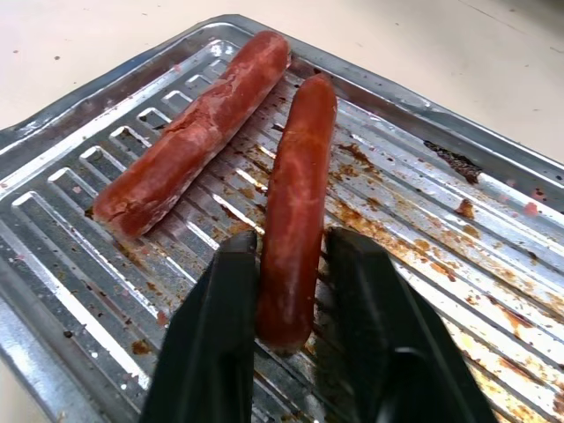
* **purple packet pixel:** purple packet not visible
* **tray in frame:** true
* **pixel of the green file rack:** not in the image
